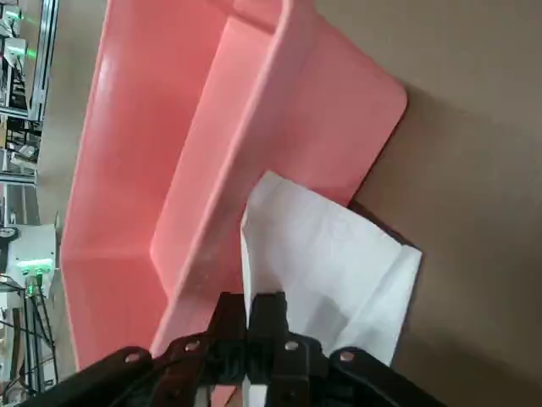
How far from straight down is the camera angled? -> ~49 degrees
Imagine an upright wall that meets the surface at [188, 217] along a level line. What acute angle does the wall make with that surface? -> ~90 degrees
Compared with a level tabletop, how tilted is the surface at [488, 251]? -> ~0 degrees
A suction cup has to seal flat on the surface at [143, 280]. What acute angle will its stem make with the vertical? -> ~86 degrees
